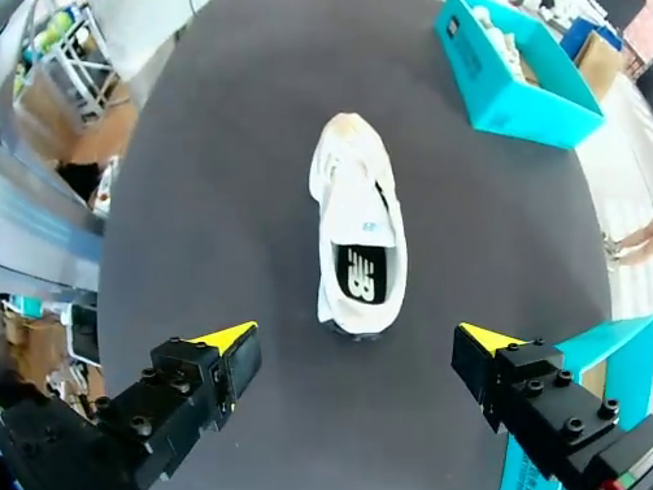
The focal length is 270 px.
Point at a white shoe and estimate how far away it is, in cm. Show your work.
Pixel: (360, 235)
Opposite edges: (320, 228), (403, 222)
Size in the image = sqrt((403 - 320)^2 + (228 - 222)^2) = 83 px
Actual size ≈ 8.9 cm
Distance from the camera = focal length * actual size / size in the image = 270 * 8.9 / 83 = 29.0 cm
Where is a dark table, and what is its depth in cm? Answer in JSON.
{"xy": [217, 169], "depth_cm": 36.3}
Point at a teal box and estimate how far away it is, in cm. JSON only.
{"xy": [516, 85], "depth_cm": 32.8}
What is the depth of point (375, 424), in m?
0.29
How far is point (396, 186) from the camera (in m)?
0.39
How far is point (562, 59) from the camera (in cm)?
43.6
